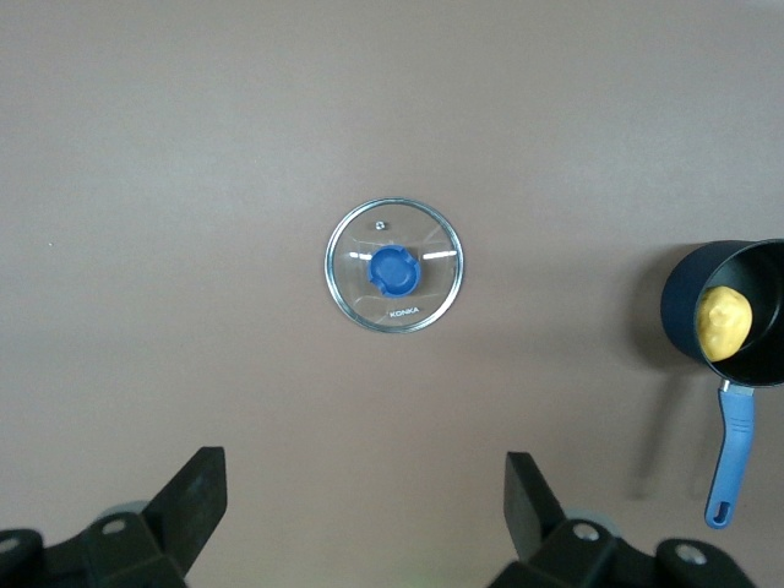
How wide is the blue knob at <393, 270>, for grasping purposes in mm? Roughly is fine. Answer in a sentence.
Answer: I'd estimate 62 millimetres.
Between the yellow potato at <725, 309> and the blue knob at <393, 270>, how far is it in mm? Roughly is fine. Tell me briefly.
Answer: Best guess: 392 millimetres.
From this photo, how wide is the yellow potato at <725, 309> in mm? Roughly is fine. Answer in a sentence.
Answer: I'd put it at 63 millimetres.
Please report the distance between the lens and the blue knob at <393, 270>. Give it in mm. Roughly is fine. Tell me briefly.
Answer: 543 millimetres or so.
